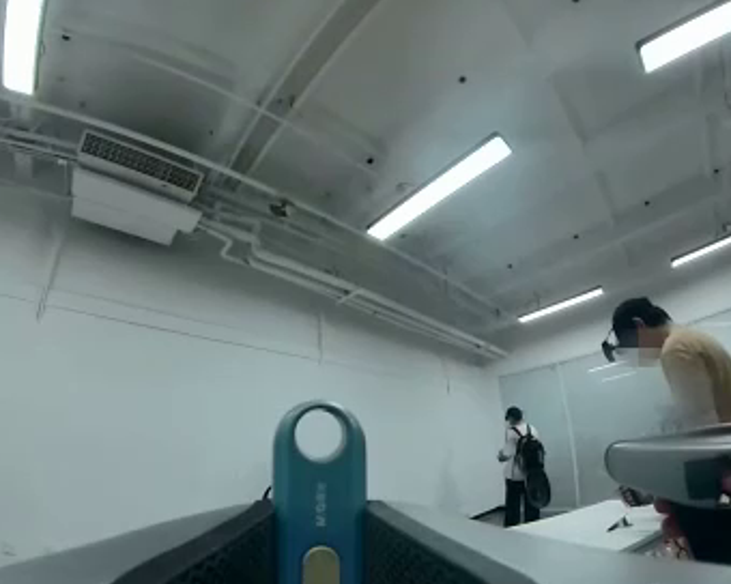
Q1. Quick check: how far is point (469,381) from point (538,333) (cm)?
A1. About 142 centimetres.

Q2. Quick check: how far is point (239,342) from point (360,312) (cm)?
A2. About 133 centimetres.

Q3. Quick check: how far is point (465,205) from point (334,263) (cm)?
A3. About 125 centimetres.

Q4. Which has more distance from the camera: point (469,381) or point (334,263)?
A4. Point (469,381), it's more distant.

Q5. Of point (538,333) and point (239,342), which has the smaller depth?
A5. Point (239,342) is the nearer one.

